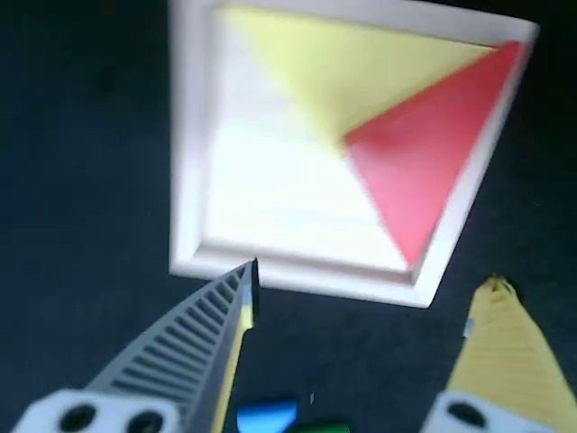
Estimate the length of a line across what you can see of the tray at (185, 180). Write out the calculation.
True size ≈ 12.7 cm
Edge pixels: (172, 120), (488, 163)
Size in pixels = √((488 − 172)² + (163 − 120)²) = 319 px
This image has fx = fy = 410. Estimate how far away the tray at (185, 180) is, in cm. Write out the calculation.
Distance from the camera = focal length × true size ÷ size in pixels = 410 × 12.7 ÷ 319 = 16.3 cm
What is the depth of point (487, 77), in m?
0.15
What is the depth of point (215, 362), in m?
0.09
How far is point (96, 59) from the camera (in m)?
0.15
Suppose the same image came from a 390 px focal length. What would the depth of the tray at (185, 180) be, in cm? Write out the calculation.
Distance from the camera = focal length × true size ÷ size in pixels = 390 × 12.7 ÷ 319 = 15.5 cm
